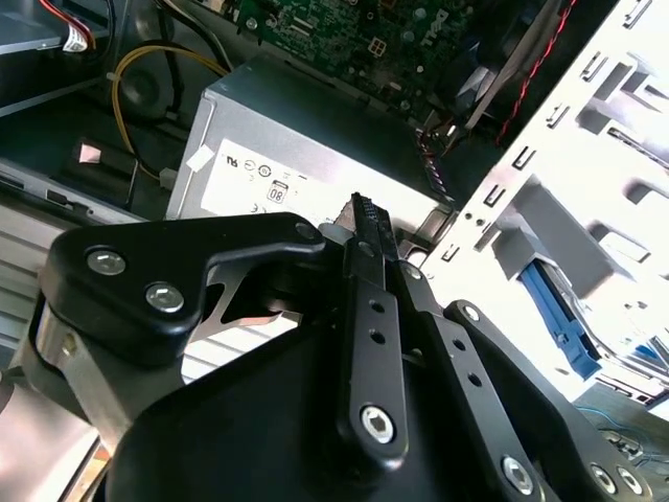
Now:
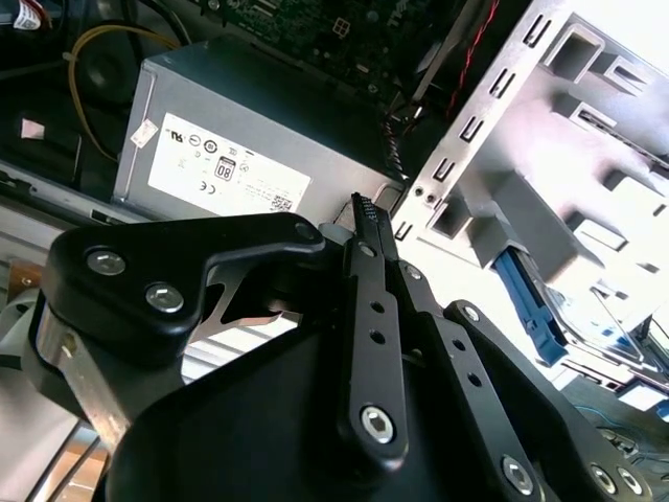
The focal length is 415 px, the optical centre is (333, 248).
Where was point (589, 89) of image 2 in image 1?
[619, 107]
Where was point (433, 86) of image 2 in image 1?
[486, 115]
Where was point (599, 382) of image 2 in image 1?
[630, 395]
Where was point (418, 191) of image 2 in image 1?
[468, 216]
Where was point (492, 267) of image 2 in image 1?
[518, 279]
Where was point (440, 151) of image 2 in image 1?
[491, 178]
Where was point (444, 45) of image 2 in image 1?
[499, 77]
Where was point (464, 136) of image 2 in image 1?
[516, 164]
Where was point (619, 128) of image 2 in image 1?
[646, 144]
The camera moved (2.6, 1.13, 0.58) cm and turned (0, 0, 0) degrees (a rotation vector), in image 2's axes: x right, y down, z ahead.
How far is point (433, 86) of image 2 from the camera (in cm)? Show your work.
In image 1: (486, 115)
Lens distortion: small
Corrected for the turn = (486, 115) rotated by (0, 0, 0) degrees = (486, 115)
Shift in x = 486 − 433 = 53 px
Pixels from centre = 486 − 333 = 153 px
Depth = (focal length × move right − pixels from centre × move ahead) / shift = (415 × 2.6 − 153 × 0.58) / 53 = (1079 − 88.74) / 53 = 990.26 / 53 = 18.7 cm
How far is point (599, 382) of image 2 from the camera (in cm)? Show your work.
In image 1: (630, 395)
Lens distortion: small
Corrected for the turn = (630, 395) rotated by (0, 0, 0) degrees = (630, 395)
Shift in x = 630 − 599 = 31 px
Pixels from centre = 630 − 333 = 297 px
Depth = (focal length × move right − pixels from centre × move ahead) / shift = (415 × 2.6 − 297 × 0.58) / 31 = (1079 − 172.26) / 31 = 906.74 / 31 = 29.2 cm
